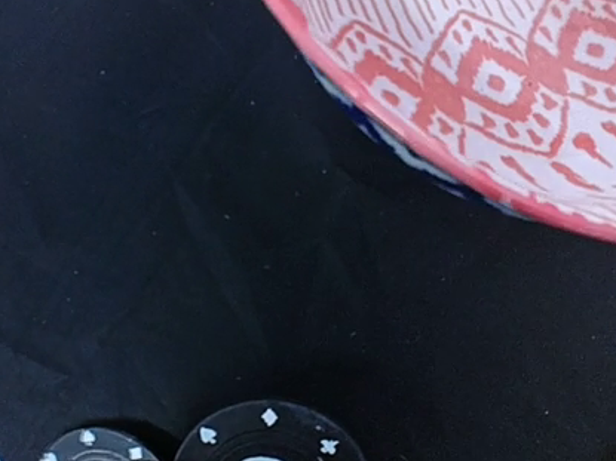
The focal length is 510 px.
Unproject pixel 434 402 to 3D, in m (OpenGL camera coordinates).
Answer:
(0.028, -0.037, -0.104)

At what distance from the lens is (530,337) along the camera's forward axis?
0.107m

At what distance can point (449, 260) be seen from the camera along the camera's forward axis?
0.109 meters

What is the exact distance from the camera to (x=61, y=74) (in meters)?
0.113

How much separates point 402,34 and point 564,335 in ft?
0.258

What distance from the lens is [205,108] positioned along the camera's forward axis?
113 mm

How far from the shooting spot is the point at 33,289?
4.12 inches

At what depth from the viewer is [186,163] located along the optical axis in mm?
111

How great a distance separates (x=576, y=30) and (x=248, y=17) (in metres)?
0.083

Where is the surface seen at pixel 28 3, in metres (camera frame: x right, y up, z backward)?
(-0.077, 0.064, -0.116)

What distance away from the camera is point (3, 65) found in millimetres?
113

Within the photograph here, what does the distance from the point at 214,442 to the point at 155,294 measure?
35 mm

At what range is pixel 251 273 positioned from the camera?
0.107 m

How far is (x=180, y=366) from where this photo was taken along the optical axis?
103mm

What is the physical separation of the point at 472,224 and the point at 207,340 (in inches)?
2.52

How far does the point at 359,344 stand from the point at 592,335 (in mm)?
58

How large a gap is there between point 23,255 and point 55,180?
2.0cm

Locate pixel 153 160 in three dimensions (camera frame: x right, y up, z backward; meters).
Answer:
(-0.035, 0.016, -0.110)
